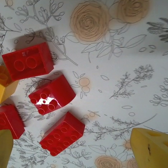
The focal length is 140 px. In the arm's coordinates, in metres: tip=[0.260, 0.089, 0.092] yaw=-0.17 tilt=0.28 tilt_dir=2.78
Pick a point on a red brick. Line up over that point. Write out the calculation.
Red brick: pixel (61, 133)
Where the gripper would land: (88, 86)
Gap right in the image ≈ -0.031 m
Gap up in the image ≈ -0.063 m
Image right, in the arm's axes = (cos(yaw), sin(yaw)) = (cos(-0.17), sin(-0.17)) = (0.986, -0.169)
Image up, in the arm's axes = (-sin(yaw), cos(yaw)) = (0.169, 0.986)
Move = gap right × image right + gap up × image up = -0.031 × (0.986, -0.169) + (-0.063) × (0.169, 0.986) = (-0.041, -0.057) m
Goal = tip + move = (0.260, 0.089) + (-0.041, -0.057) = (0.219, 0.032) m
Distance to move = √((-0.041)² + (-0.057)²) = 0.070 m
Already lined up (within 0.02 m)? 0.070 ≥ 0.02, so no
